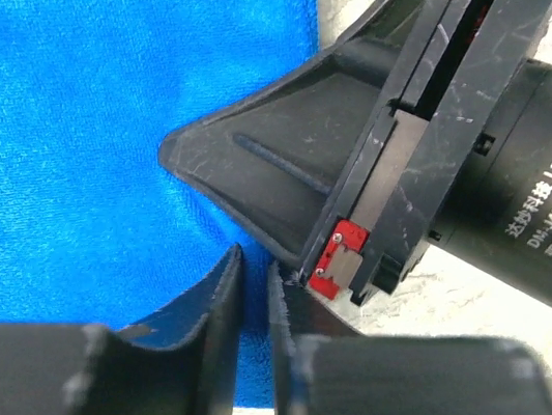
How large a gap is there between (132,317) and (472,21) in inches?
6.09

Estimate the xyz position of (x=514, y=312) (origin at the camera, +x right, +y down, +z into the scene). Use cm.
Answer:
(12.5, 5.5, 21.2)

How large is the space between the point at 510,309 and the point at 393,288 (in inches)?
5.82

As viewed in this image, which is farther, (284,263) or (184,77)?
(184,77)

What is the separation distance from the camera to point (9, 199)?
6.14 inches

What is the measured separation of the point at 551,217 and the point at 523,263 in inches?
0.56

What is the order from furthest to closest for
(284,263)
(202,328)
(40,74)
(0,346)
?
(40,74)
(284,263)
(202,328)
(0,346)

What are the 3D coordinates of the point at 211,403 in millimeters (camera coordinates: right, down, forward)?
(-12, 37, 77)

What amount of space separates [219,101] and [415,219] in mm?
92

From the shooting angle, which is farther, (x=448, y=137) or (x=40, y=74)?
(x=40, y=74)

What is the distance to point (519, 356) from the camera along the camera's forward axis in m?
0.033

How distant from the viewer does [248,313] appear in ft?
0.486

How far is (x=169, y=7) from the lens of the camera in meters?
0.146

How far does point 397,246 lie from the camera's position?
0.093m

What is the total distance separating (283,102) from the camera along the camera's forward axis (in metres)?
0.131

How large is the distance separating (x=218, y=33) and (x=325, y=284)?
102mm

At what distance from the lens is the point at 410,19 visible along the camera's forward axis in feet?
0.377

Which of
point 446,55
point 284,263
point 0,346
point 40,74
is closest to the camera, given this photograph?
point 0,346

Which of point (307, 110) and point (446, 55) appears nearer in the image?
point (446, 55)

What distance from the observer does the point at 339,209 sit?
0.336ft

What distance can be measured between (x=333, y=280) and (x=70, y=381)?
0.249 feet

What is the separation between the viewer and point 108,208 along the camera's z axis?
0.162 m

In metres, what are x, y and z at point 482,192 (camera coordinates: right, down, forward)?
(0.049, -0.004, 0.096)
